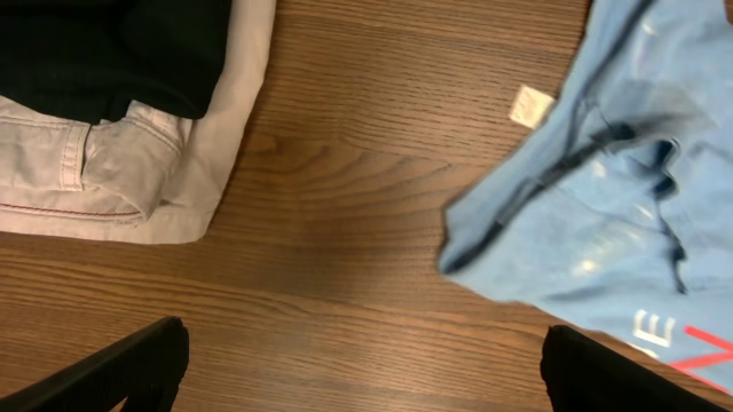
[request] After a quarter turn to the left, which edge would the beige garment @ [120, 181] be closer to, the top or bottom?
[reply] bottom
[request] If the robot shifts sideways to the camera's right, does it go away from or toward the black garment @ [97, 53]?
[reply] away from
